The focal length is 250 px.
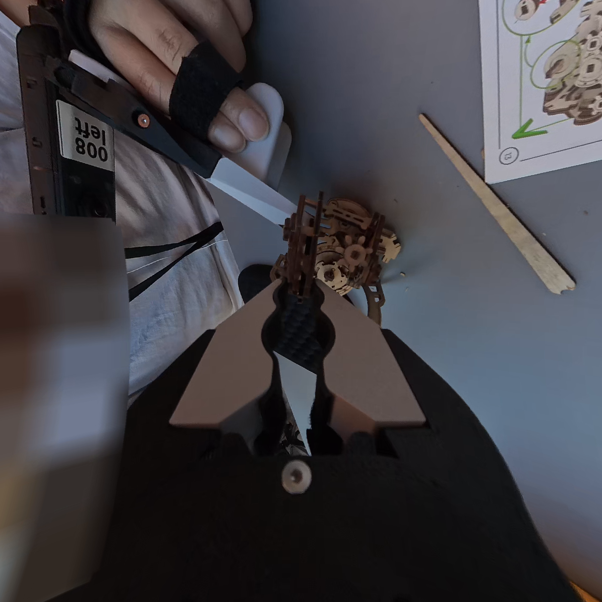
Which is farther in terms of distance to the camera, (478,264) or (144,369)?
(144,369)

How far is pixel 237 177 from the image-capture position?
0.135m

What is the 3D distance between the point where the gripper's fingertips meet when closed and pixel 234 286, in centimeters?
29.8

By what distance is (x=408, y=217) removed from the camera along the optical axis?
0.491ft

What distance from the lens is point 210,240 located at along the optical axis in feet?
1.213

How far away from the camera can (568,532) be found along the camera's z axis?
0.175m

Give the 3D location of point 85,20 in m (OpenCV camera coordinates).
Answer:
(-0.103, -0.134, 0.121)

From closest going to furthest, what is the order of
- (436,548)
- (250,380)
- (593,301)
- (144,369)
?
1. (436,548)
2. (250,380)
3. (593,301)
4. (144,369)

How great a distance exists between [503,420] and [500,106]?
18.1 centimetres

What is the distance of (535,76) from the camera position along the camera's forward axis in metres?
0.092

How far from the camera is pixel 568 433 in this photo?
0.471 feet

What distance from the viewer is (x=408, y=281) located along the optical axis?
0.171m

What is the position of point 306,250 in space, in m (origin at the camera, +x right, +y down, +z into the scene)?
(0.003, -0.024, 0.121)

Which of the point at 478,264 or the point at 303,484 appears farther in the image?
the point at 478,264

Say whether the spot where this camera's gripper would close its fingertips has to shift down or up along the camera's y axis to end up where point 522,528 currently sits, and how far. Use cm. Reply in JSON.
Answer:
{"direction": "down", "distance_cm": 5.5}

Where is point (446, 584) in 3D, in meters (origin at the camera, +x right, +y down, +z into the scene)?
(0.022, 0.043, 0.038)

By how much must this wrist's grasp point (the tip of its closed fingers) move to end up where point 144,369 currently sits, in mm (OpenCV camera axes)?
(-218, 110, 202)

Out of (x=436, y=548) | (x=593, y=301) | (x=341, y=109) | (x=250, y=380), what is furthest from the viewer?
(x=341, y=109)

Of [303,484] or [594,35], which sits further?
[594,35]

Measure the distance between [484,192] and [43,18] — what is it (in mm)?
249

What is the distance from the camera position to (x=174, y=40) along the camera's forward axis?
4.57 inches

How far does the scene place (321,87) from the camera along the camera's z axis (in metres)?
0.149

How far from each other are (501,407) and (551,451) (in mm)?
34

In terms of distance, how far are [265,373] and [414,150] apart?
0.133 m

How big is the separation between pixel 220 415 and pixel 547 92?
0.509 ft

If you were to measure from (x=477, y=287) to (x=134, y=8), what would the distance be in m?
0.216

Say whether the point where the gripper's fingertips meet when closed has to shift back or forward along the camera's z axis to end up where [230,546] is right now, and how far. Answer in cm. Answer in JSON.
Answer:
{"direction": "back", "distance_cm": 11.1}
